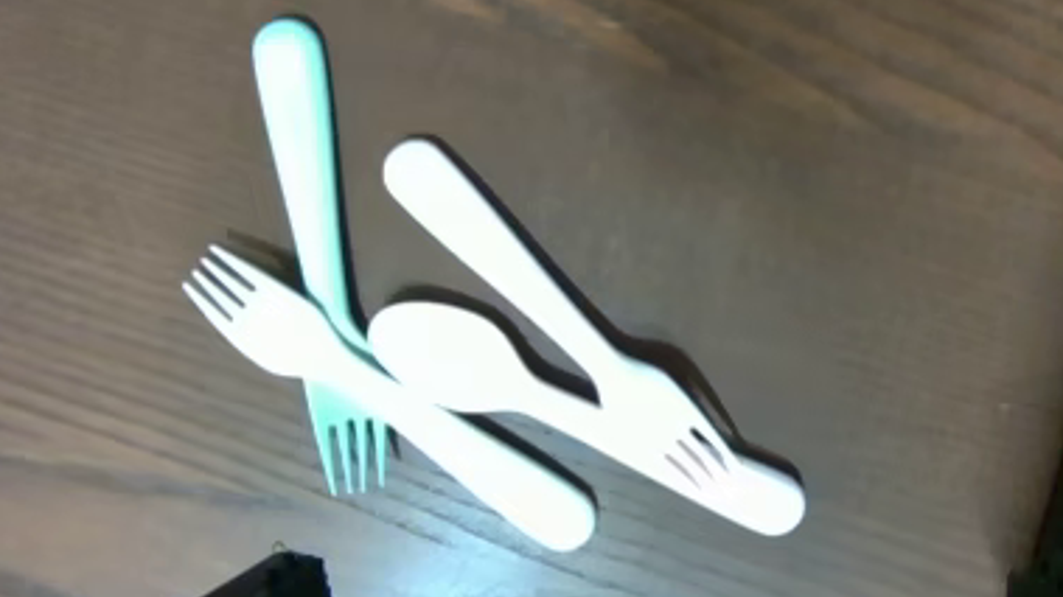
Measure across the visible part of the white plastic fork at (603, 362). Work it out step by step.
Actual size ≈ 16.1 cm
Edge pixels: (392, 151), (727, 486)
Size in the image = √((727 - 392)² + (486 - 151)²) = 474 px
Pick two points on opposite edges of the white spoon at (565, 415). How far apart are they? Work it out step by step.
Actual size ≈ 15.9 cm
Edge pixels: (376, 317), (789, 531)
Size in the image = √((789 - 376)² + (531 - 317)²) = 465 px
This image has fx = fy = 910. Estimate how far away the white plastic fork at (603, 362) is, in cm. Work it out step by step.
Depth = focal length · actual size / size in the image = 910 · 16.1 / 474 = 30.9 cm
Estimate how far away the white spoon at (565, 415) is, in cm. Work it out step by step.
Depth = focal length · actual size / size in the image = 910 · 15.9 / 465 = 31.1 cm
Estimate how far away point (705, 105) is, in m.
0.318
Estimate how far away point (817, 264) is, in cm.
32.1
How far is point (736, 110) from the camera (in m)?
0.319
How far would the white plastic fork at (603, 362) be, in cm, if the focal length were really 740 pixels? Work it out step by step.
Depth = focal length · actual size / size in the image = 740 · 16.1 / 474 = 25.1 cm
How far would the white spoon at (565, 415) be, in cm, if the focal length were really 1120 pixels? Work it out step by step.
Depth = focal length · actual size / size in the image = 1120 · 15.9 / 465 = 38.3 cm
